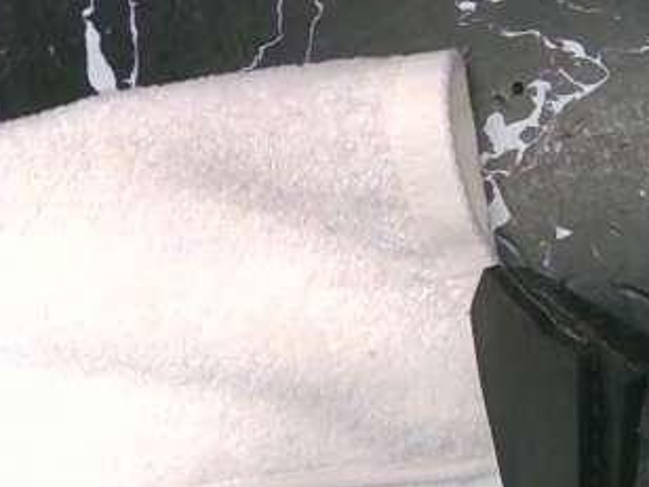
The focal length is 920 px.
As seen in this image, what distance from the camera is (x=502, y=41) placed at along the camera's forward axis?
0.820ft

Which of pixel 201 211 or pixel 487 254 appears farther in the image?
pixel 201 211

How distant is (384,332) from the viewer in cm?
25.2

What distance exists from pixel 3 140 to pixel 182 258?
7.1 cm

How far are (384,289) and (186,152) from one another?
69 mm

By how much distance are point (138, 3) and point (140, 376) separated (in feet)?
0.378

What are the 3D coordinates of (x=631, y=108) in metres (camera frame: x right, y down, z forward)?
(0.079, -0.035, 0.241)

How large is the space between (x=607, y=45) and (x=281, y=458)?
14.4 centimetres

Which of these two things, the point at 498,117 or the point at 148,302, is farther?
the point at 148,302

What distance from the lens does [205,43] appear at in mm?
273

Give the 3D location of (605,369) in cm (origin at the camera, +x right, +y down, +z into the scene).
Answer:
(3.0, 1.3, 10.1)

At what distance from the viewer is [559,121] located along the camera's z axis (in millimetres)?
246

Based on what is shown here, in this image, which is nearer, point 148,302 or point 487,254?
point 487,254

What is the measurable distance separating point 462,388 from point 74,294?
0.395ft

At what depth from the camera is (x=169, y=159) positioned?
0.875 ft

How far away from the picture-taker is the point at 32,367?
28.3cm

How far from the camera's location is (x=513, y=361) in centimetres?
13.2

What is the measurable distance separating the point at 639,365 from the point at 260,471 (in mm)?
180

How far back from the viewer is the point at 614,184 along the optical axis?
24.3 cm

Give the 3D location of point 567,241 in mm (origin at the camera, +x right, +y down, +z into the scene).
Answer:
(63, -1, 245)

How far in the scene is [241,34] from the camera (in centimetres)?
27.0
